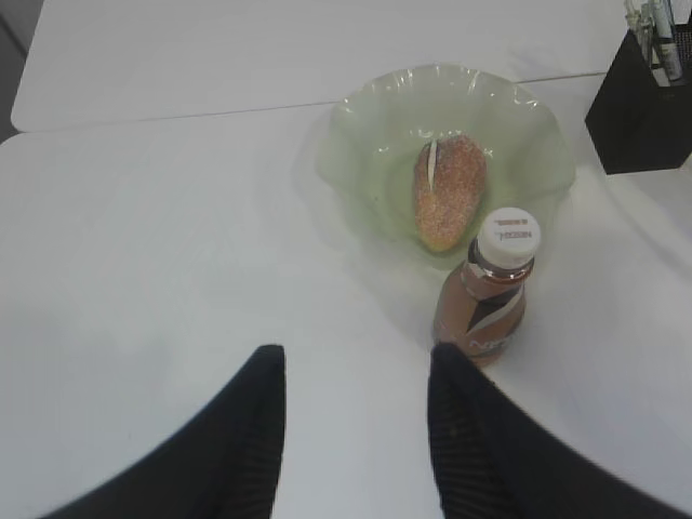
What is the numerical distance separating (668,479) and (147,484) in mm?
409

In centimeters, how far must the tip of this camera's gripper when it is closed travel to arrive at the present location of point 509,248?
18.6

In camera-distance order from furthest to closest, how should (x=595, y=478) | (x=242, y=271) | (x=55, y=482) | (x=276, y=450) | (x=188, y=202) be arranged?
(x=188, y=202), (x=242, y=271), (x=55, y=482), (x=276, y=450), (x=595, y=478)

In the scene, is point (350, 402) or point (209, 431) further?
point (350, 402)

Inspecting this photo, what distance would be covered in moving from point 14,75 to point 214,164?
898 mm

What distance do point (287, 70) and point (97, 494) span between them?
0.58 meters

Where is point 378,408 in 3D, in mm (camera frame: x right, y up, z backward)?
(24, -125, -402)

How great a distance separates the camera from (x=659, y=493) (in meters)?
0.36

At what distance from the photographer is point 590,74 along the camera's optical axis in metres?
0.57

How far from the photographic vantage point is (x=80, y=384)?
16.70 inches

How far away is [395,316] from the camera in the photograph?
44.0 centimetres

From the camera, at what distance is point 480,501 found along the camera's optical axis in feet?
0.27

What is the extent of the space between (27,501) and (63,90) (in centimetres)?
42.8

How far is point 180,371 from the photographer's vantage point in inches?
16.73

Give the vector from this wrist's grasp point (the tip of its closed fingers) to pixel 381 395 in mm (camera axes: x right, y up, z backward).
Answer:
(24, -85, -286)

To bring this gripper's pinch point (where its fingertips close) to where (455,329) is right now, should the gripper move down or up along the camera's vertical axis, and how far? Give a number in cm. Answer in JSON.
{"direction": "down", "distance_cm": 2.7}

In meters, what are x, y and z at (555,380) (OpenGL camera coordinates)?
(0.158, -0.105, -0.407)

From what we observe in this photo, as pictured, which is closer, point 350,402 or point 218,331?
point 350,402

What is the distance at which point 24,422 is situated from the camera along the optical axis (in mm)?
411

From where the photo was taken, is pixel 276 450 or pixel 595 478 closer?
pixel 595 478

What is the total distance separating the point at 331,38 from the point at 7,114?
2.909 ft

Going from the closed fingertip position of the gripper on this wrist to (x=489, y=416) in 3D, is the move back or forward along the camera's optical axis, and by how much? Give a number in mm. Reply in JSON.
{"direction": "back", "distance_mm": 34}

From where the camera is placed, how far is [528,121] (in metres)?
0.49

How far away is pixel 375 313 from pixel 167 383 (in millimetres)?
175

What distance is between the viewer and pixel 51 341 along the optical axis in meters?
0.45

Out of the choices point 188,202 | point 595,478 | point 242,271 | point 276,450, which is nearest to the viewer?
point 595,478

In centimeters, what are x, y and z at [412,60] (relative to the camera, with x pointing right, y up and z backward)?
(7.3, 20.5, -60.0)
